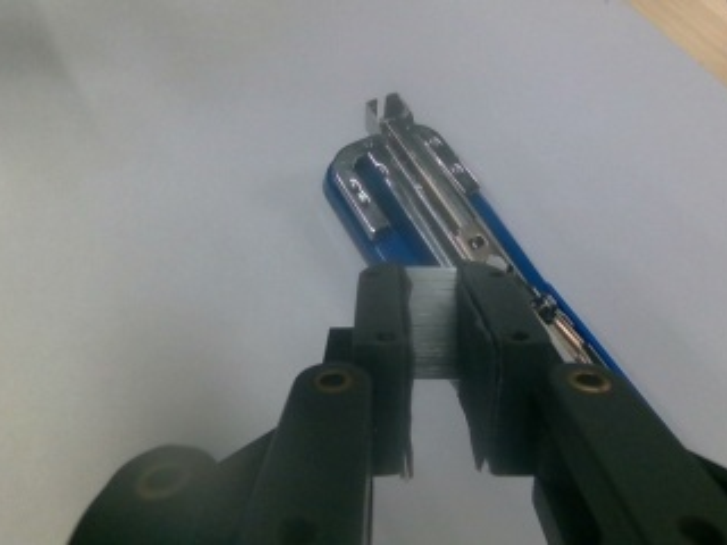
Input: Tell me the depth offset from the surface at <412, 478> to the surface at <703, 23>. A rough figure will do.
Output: The gap is 0.15m.
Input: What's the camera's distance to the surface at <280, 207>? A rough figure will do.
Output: Close to 0.22m.
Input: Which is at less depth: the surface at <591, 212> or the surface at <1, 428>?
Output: It's the surface at <1, 428>.
